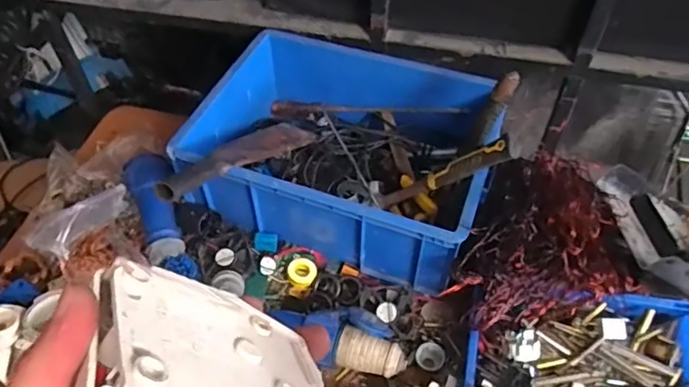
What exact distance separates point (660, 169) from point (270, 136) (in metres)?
1.036

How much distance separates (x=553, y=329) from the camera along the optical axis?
2.585 ft

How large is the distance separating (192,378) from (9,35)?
5.720ft

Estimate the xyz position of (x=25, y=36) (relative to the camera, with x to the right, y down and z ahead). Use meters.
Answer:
(-0.917, -0.452, 1.600)

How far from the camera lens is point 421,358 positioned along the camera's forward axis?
2.728 ft

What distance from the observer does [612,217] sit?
79.4cm

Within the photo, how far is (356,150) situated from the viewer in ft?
3.372

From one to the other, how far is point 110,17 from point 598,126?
1567 millimetres

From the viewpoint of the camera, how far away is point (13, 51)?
1.593 m

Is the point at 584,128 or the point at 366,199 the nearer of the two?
the point at 366,199

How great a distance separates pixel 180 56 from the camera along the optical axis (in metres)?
1.892

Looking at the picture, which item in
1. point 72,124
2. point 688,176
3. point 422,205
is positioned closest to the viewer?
point 422,205

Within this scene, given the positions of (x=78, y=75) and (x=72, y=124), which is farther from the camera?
(x=72, y=124)

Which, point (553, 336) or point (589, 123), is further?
point (589, 123)

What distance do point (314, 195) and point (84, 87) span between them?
3.075ft

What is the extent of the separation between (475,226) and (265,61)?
535mm

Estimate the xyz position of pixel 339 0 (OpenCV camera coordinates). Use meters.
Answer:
(-0.010, -0.372, 1.071)

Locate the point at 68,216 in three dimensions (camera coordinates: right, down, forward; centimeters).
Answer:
(-39.1, 3.2, 78.9)

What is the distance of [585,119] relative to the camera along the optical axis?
1309mm

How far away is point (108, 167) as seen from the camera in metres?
1.060

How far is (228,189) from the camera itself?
941 mm

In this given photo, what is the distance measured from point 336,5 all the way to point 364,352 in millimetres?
661

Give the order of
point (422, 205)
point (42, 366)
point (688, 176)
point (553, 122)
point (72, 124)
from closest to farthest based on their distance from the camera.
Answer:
point (42, 366) < point (422, 205) < point (553, 122) < point (72, 124) < point (688, 176)
